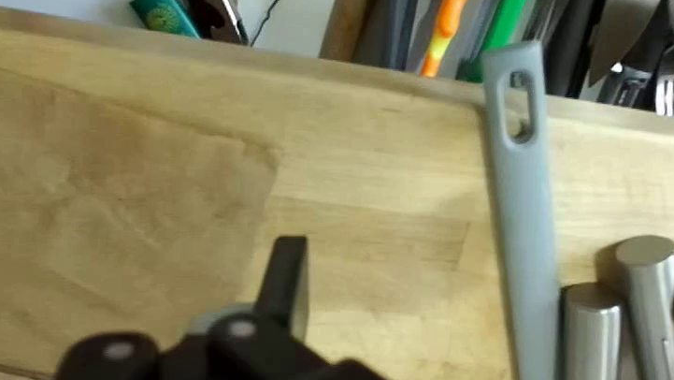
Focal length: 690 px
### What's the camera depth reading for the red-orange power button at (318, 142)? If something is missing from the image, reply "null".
null

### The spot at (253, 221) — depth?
25.1 cm.

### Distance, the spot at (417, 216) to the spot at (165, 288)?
10.0 cm.

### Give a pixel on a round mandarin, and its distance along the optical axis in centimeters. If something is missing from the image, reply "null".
null

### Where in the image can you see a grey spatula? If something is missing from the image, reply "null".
(525, 223)

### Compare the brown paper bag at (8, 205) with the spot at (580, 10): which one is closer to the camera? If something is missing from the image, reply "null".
The brown paper bag at (8, 205).

